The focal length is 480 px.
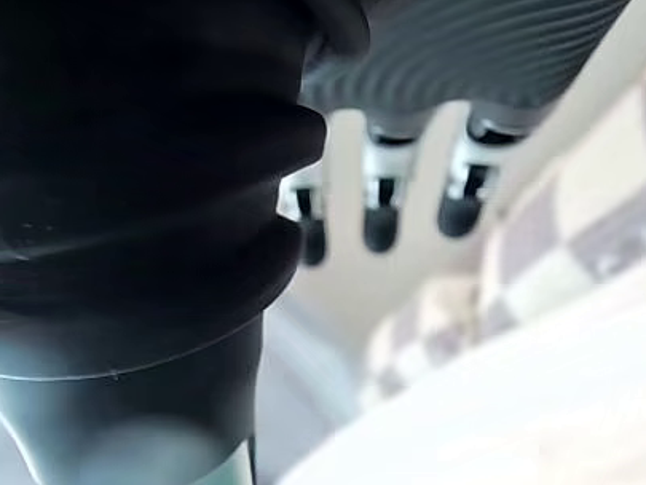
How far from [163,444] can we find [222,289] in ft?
0.078

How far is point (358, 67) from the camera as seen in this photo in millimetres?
88

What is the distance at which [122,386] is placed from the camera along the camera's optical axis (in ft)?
0.198

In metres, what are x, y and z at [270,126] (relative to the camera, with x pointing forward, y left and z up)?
(0.057, 0.006, 0.013)

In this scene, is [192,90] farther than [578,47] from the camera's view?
No

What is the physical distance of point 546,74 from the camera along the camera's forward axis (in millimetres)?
90

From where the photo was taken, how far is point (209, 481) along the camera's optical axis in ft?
0.225

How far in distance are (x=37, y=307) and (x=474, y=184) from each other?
0.417 feet

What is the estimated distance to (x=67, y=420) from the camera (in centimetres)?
6.1

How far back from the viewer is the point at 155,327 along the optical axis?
2.23 inches

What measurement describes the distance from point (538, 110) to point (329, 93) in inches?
1.79

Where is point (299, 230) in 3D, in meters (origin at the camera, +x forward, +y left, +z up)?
(0.071, 0.004, 0.002)

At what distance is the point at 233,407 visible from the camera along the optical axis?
0.069 m

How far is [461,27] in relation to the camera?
0.079m

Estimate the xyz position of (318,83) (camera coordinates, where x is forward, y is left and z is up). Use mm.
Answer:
(85, 1, 27)

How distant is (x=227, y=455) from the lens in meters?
0.069

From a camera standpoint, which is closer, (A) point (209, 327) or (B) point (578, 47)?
(A) point (209, 327)

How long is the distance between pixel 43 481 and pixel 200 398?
25 millimetres

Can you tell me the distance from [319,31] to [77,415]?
0.058m

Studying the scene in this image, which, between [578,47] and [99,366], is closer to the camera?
[99,366]
